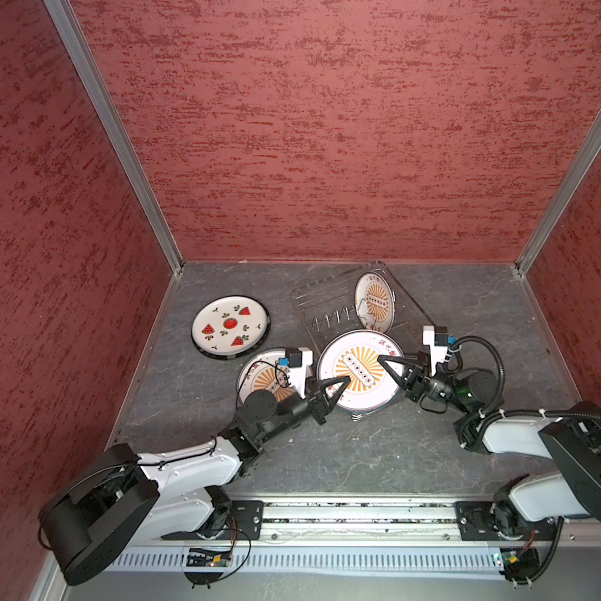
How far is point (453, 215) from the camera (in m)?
1.129
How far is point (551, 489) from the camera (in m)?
0.552
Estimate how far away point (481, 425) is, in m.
0.653
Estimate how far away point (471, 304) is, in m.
1.150
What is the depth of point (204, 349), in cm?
98.4
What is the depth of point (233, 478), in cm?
62.0
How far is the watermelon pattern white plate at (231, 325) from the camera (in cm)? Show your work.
Endpoints: (192, 336), (270, 314)
True span ~ 22.2 cm
Span in the image = sqrt((270 - 192)**2 + (336 - 314)**2) = 81 px
Focal length ~ 360 px
Depth = focal length * true span / span in the image = 360 * 22.2 / 81 = 98.7 cm
